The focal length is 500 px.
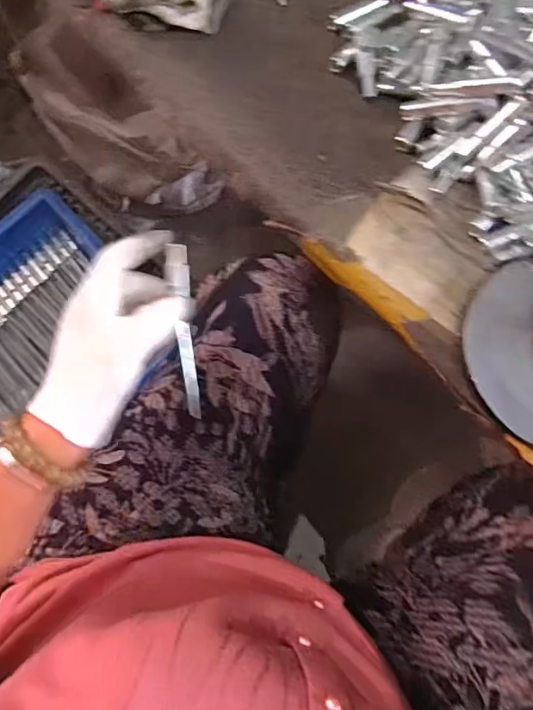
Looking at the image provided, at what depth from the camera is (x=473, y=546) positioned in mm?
504

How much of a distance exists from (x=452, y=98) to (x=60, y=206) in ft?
1.37

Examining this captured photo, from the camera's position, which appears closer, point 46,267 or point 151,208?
point 46,267

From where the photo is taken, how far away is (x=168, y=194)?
2.901 ft

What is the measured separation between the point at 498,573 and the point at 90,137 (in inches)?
31.05

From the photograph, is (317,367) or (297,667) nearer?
(297,667)

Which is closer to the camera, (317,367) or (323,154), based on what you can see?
(323,154)

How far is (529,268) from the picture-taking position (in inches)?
14.41

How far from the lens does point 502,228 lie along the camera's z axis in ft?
1.20

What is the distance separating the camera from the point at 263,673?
0.31 metres

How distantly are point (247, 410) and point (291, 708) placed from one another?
197 mm

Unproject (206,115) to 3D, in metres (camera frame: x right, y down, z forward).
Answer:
(-0.046, -0.181, 0.343)

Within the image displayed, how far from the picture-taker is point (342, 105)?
364 millimetres

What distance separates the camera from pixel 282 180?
344 mm

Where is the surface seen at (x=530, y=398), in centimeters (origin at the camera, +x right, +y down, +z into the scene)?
(15.9, 2.1, 34.8)

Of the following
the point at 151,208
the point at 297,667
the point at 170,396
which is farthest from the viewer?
the point at 151,208

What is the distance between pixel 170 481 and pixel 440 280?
26.9 cm

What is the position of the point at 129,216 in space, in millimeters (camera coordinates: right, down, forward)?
(-267, -274, 890)

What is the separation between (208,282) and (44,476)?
24.7cm

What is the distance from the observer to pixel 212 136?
343 millimetres

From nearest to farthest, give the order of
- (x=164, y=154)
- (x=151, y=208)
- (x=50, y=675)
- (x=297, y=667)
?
(x=50, y=675) < (x=297, y=667) < (x=164, y=154) < (x=151, y=208)

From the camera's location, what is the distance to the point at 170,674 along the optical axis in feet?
0.89

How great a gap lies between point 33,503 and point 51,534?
152 millimetres
